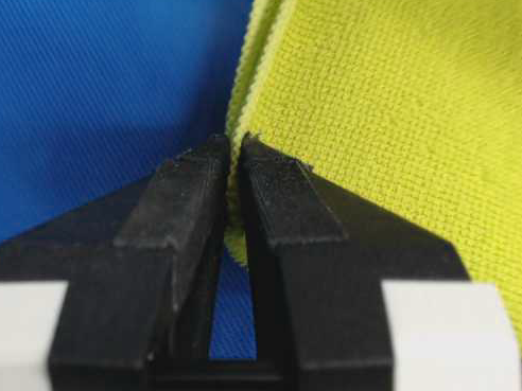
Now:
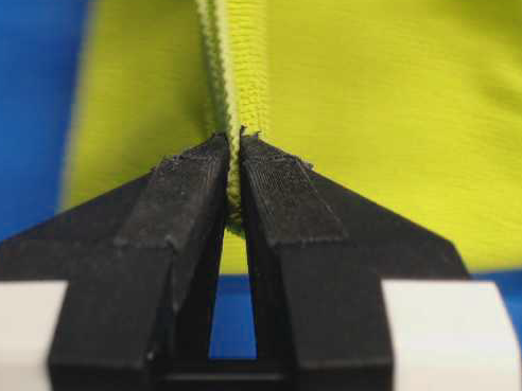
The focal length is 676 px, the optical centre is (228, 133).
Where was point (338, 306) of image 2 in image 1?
on the gripper
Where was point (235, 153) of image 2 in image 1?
moved
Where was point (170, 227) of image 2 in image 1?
on the gripper
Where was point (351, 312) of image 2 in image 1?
on the gripper
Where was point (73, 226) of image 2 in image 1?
on the gripper
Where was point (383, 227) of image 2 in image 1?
on the gripper
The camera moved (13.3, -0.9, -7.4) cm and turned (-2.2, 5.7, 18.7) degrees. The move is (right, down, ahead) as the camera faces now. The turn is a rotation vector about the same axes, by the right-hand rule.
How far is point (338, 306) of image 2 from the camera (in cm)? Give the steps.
Same point in image 1: it moves with the camera, so can't triangulate
Depth by eye ≈ 7.3 cm
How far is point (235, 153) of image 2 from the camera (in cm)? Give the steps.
Same point in image 1: it moved, so can't triangulate
Depth by eye ≈ 13.4 cm
